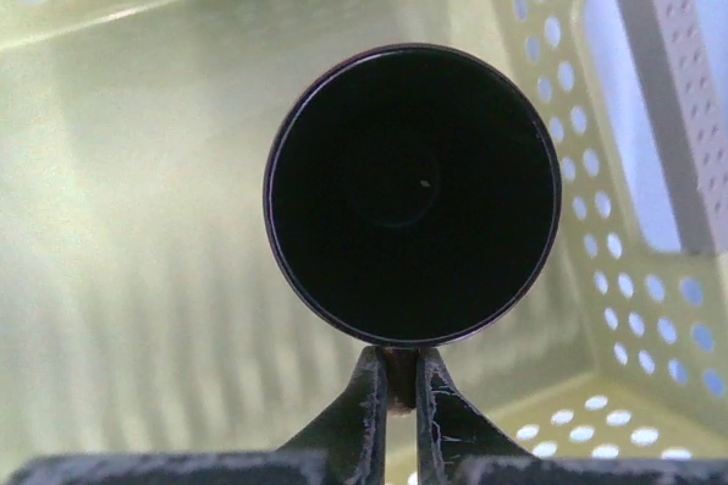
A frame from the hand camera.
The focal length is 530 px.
Only counting the approach direction, the yellow basket at (106, 329) is forward of the fingertip plane by 0.031m.
The distance separating the black cup at (412, 183) from the fingertips is 0.053m.
Measured against the claw, the yellow basket at (106, 329) lies left.
